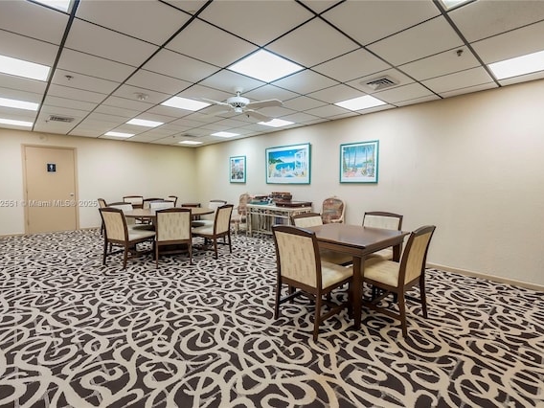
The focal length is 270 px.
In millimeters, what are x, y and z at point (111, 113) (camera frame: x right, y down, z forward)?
(-2965, -1678, 5167)

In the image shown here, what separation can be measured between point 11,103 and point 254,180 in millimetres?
4880

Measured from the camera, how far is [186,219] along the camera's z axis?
4501 millimetres

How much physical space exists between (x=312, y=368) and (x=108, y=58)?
138 inches

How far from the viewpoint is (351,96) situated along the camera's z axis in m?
4.06

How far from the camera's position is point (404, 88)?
3.68 metres

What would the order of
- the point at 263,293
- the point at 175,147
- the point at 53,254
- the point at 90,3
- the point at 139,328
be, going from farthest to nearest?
the point at 175,147 → the point at 53,254 → the point at 263,293 → the point at 139,328 → the point at 90,3

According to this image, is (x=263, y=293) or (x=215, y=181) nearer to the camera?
(x=263, y=293)

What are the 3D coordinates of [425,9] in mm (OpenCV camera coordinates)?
(1147, -1452, 1998)

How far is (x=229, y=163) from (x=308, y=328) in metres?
6.52

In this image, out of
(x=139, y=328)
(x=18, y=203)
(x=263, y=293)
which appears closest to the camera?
(x=139, y=328)

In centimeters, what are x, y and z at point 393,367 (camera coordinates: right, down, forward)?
(89, 119, 197)

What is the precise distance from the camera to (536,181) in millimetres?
3342

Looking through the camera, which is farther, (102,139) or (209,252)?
(102,139)

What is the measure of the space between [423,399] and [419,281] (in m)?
1.21

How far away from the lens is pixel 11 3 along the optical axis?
6.70 feet

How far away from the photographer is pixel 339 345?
2241 mm

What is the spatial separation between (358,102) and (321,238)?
280 centimetres

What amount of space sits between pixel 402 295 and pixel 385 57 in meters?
2.36

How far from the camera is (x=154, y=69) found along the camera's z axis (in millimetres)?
3177

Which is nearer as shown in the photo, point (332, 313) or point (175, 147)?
point (332, 313)

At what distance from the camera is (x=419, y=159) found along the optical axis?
4.41m

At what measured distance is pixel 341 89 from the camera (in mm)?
3769
